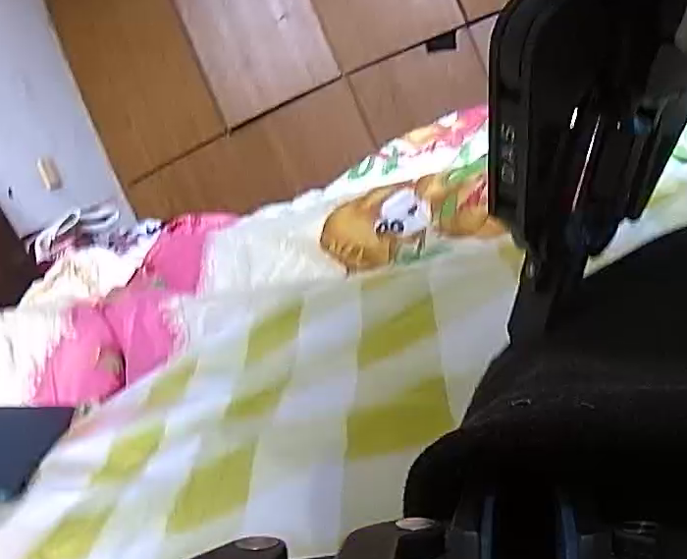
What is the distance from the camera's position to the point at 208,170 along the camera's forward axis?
2316 millimetres

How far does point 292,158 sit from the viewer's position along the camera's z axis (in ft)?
7.51

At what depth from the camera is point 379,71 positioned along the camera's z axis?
2.19 metres

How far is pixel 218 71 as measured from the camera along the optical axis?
7.296 feet

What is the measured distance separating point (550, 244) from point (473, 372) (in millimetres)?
119

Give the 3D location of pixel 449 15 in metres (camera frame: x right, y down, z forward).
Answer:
(0.294, -0.810, 2.126)

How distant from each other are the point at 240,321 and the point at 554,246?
16.54 inches

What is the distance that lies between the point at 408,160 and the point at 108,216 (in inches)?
34.91

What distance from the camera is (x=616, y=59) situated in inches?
8.63

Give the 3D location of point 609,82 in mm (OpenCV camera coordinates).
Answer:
(85, -66, 224)

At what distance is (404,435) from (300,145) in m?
2.01

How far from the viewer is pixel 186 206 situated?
235.7cm

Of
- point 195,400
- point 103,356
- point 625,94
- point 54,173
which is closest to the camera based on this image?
point 625,94

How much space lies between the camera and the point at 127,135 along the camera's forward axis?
2.30 m

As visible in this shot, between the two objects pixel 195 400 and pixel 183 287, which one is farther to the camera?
pixel 183 287

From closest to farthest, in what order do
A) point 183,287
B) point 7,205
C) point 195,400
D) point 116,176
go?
point 195,400, point 183,287, point 7,205, point 116,176

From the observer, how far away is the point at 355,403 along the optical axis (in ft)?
1.27

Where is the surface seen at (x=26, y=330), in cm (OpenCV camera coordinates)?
(-40.9, 5.9, 87.1)

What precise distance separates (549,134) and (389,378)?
0.668 ft

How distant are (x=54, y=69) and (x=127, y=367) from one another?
68.98 inches

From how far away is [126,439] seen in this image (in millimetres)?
524

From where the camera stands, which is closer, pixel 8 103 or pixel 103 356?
pixel 103 356

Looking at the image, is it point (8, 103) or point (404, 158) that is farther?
point (8, 103)
